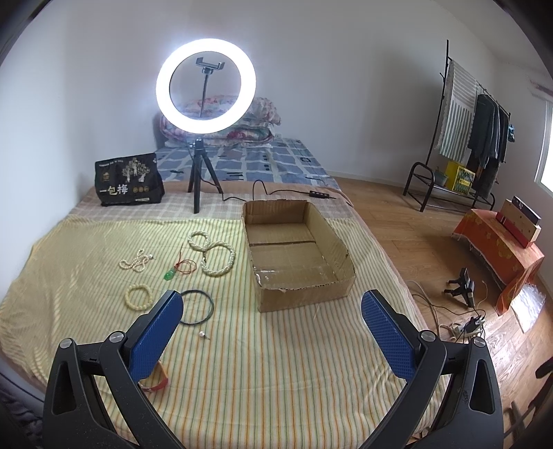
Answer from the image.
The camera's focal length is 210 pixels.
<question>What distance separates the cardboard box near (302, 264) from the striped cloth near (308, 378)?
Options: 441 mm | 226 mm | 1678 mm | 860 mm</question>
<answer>226 mm</answer>
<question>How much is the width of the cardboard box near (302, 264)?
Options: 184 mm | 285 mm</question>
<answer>184 mm</answer>
